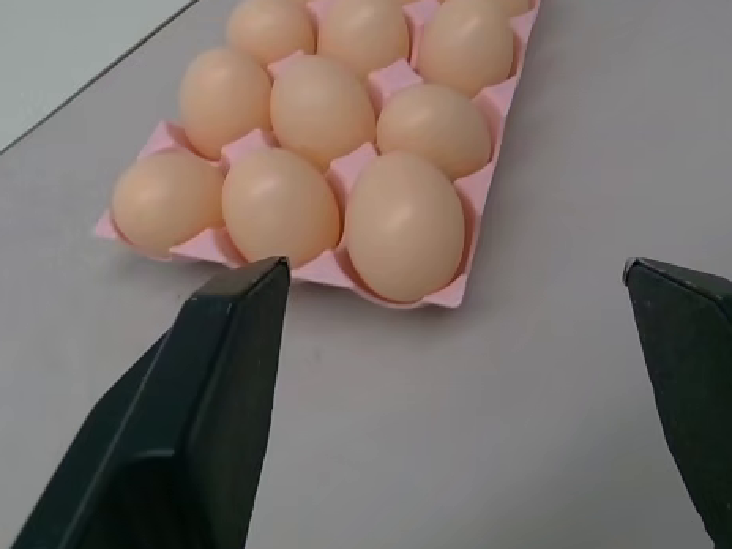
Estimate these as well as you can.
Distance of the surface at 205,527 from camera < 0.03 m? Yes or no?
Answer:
No.
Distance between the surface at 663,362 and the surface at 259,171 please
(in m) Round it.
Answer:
Approx. 0.15 m.
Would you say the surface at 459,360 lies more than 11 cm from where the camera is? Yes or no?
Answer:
Yes.
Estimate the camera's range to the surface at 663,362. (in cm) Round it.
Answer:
Approx. 9 cm.
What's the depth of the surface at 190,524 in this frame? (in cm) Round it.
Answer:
Approx. 7 cm.
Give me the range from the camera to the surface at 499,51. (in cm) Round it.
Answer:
Approx. 23 cm.
